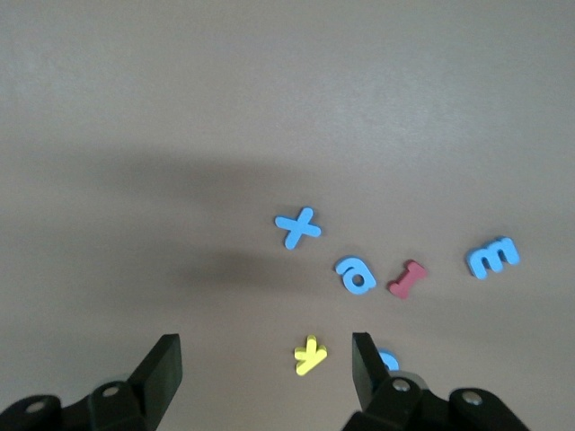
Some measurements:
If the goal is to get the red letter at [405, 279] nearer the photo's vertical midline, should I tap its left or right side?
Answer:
Right
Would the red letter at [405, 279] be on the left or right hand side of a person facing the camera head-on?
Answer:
Left
